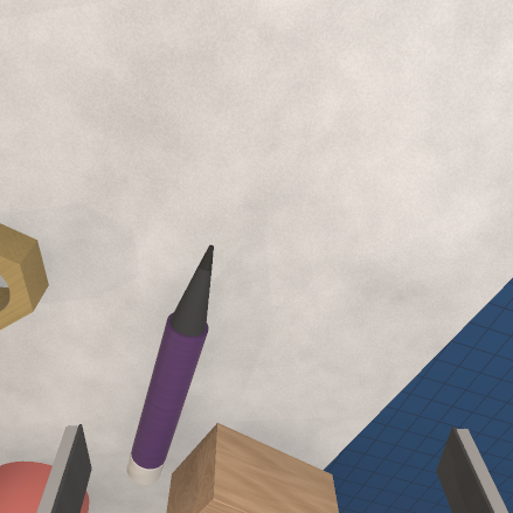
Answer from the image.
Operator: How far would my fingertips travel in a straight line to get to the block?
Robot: ~12.0 centimetres.
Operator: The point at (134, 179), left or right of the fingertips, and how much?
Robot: 4.6 centimetres to the left.
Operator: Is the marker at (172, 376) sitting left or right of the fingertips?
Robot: Left.
